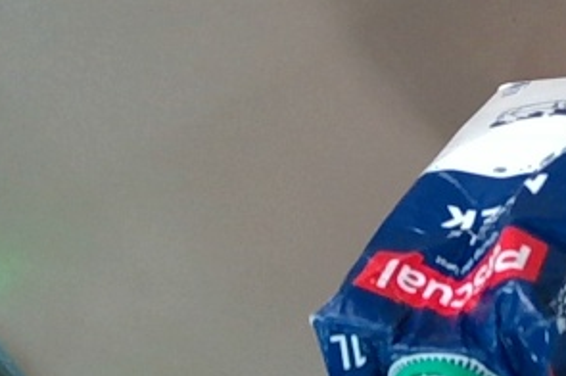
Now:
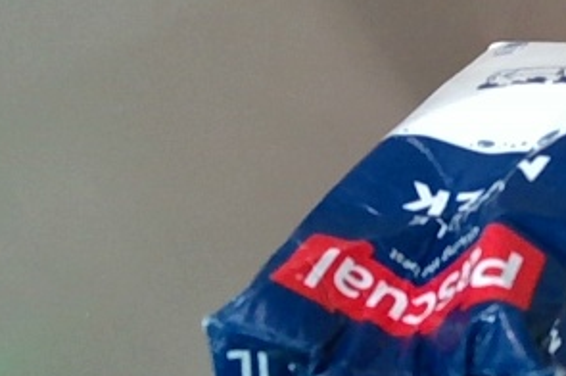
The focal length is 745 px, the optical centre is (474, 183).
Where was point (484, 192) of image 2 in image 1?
[501, 207]
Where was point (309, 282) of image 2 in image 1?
[380, 284]
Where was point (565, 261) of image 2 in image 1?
[562, 248]
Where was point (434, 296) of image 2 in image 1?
[471, 285]
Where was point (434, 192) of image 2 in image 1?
[464, 212]
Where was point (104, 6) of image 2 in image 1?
[171, 92]
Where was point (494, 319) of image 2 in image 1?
[512, 290]
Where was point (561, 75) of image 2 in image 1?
[555, 108]
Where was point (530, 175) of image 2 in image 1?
[533, 190]
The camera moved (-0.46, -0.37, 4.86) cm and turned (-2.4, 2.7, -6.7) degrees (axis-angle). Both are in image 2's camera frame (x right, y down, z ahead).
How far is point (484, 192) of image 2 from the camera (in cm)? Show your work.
Match in image 1: (501, 207)
Lens distortion: small
Without the rotation = (501, 207) rotated by (2.4, -2.7, 6.7) degrees = (465, 177)
Parallax in x = 465 - 484 = -19 px
Pixels from centre = 465 - 474 = -9 px
Depth = (focal length * move right - pixels from centre * move ahead) / parallax = (745 * (-0.46) - (-9) * 4.86) / (-19) = (-342.7 - (-43.74)) / (-19) = -298.96 / (-19) = 15.7 cm
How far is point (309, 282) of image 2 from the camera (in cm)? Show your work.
Match in image 1: (380, 284)
Lens distortion: small
Without the rotation = (380, 284) rotated by (2.4, -2.7, 6.7) degrees = (335, 239)
Parallax in y = 239 - 282 = -43 px
Pixels from centre = 239 - 183 = 56 px
Depth = (focal length * move down - pixels from centre * move ahead) / parallax = (745 * (-0.37) - 56 * 4.86) / (-43) = (-275.65 - 272.16) / (-43) = -547.81 / (-43) = 12.7 cm
